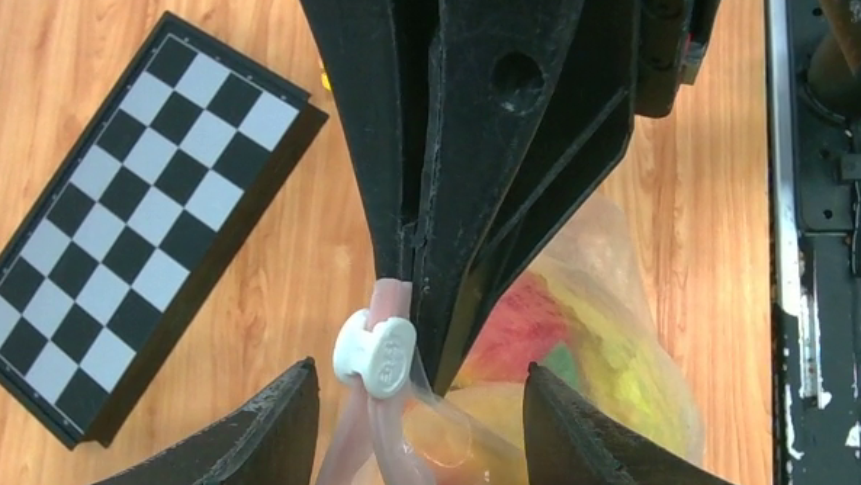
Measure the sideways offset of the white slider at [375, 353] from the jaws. Left by 8 mm.
